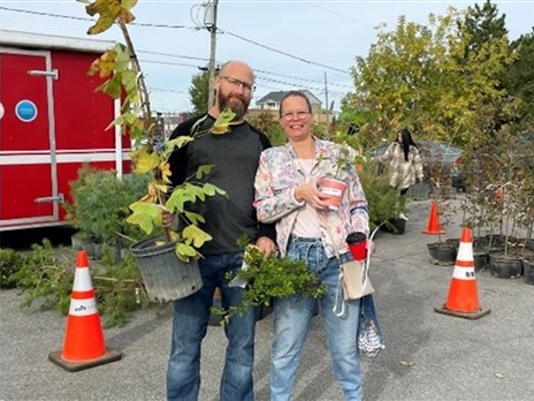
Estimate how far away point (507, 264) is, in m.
7.043
